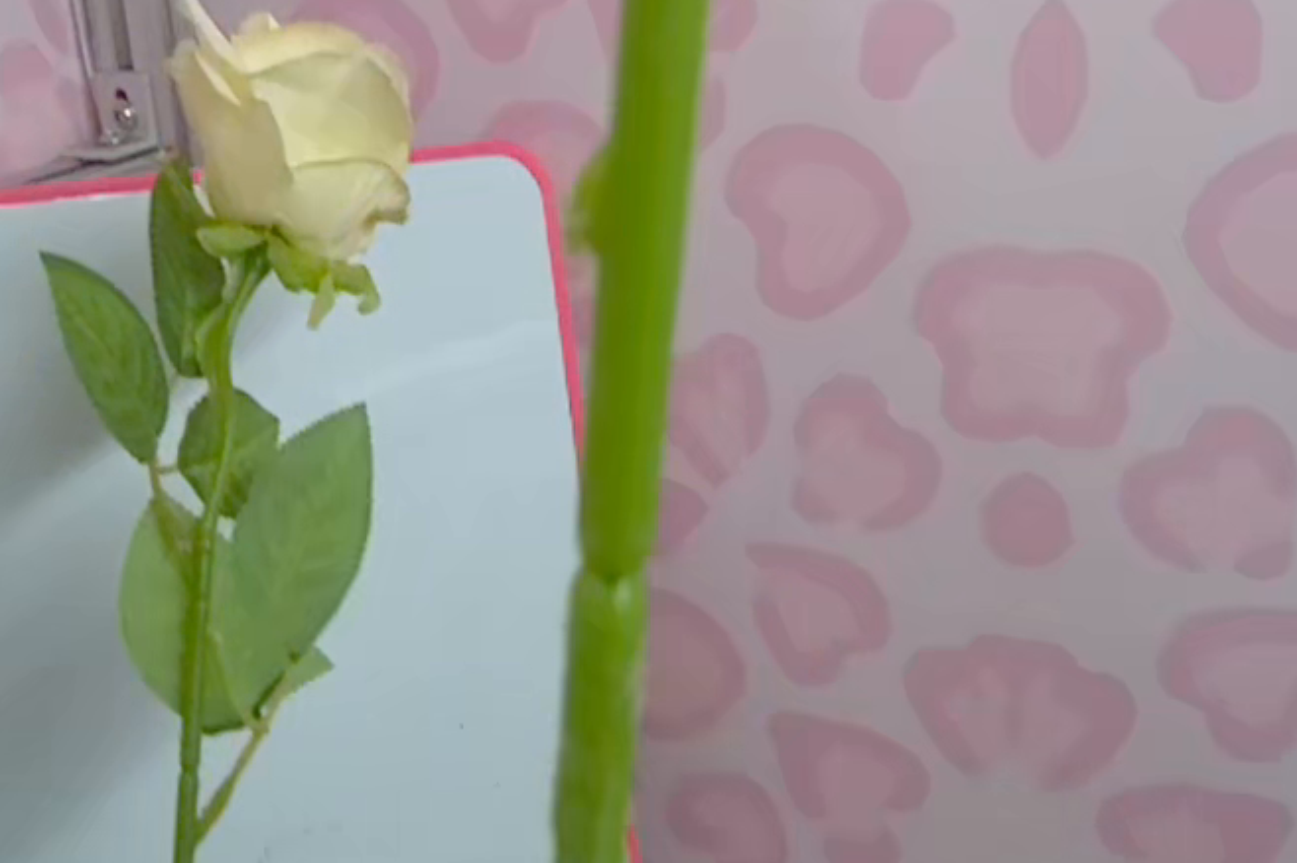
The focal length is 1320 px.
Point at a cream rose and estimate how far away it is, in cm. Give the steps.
Pixel: (296, 101)
Endpoints: (183, 108), (408, 160)
Span in the image = √((408 − 183)² + (160 − 108)²) = 231 px
Physical span ≈ 5.7 cm
Depth = focal length × physical span / span in the image = 1320 × 5.7 / 231 = 32.6 cm
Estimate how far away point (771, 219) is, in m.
0.523
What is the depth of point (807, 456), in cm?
54.5
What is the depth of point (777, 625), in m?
0.574
